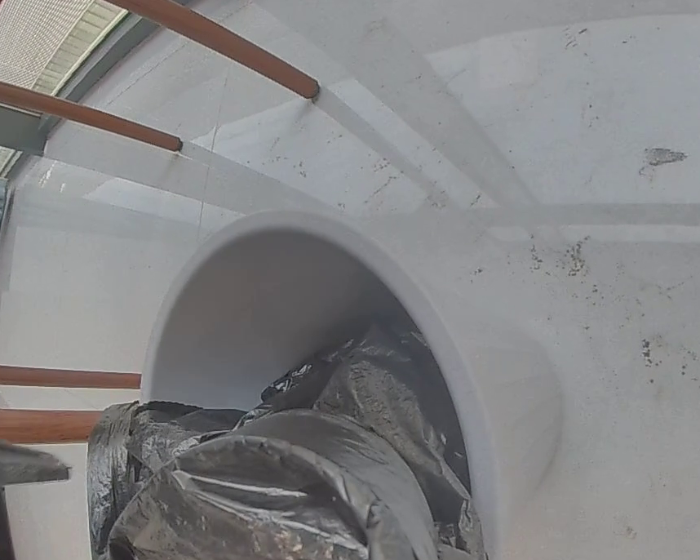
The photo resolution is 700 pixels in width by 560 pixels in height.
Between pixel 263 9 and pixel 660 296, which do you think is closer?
pixel 660 296

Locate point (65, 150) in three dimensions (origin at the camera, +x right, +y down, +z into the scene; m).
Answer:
(-0.981, -0.456, 1.339)

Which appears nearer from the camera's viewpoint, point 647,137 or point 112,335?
point 647,137

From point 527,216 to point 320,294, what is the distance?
0.692ft

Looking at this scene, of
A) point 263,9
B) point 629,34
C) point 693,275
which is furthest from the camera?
point 263,9

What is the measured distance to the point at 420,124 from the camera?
442mm

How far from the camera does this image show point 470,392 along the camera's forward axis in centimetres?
12.5

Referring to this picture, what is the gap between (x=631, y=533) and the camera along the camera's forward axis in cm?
25.0

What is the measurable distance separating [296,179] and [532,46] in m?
0.319

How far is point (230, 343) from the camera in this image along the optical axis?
0.874 ft

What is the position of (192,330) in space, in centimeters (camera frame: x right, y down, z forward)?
(-9.5, 2.8, 25.1)

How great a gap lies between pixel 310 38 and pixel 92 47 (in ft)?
3.347

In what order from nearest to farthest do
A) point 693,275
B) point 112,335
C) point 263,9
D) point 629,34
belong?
point 693,275, point 629,34, point 263,9, point 112,335

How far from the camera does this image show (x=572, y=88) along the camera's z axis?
342 millimetres

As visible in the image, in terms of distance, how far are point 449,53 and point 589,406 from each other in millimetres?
390

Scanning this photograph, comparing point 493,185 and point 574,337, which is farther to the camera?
point 493,185

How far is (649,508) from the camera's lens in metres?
0.245

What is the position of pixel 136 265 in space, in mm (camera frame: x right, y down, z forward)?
(-422, -35, 816)

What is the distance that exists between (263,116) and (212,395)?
47.0cm

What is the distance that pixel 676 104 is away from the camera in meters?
0.281

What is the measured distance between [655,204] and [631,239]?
0.036 meters

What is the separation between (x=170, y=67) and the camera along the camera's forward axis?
2.870 ft

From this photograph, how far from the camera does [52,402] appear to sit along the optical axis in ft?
3.629
